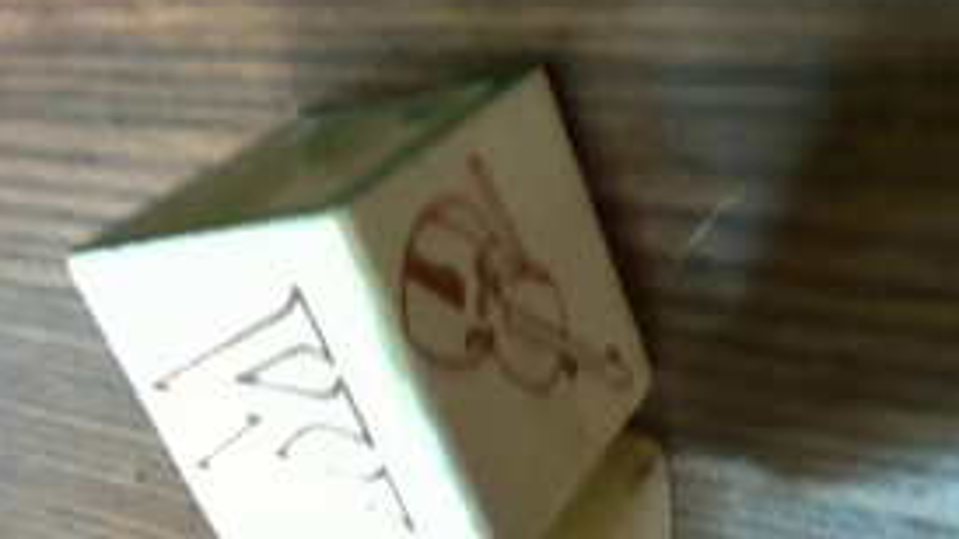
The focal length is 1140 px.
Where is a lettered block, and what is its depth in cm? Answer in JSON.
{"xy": [358, 299], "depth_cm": 7.5}
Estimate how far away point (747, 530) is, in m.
0.11
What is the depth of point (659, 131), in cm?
9.3
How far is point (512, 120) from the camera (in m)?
0.09
